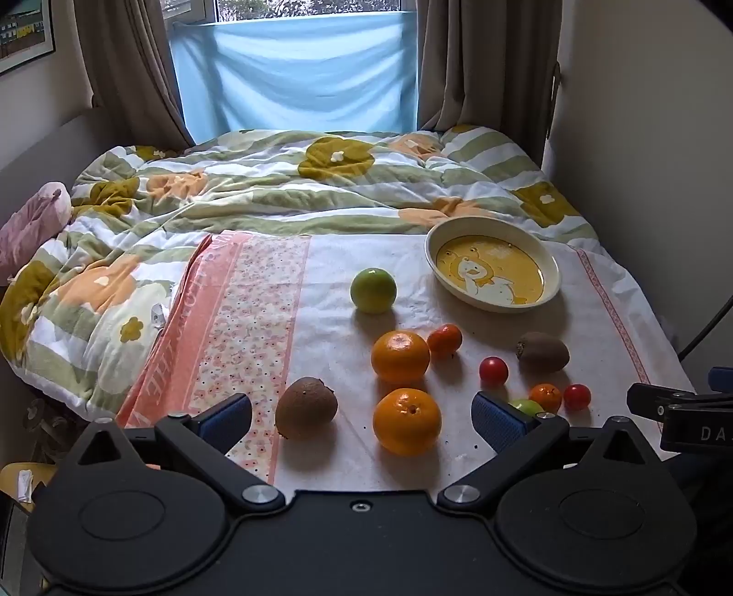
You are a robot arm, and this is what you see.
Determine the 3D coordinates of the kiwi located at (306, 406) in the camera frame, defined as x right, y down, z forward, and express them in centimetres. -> [-4.8, 7.8, 29.6]
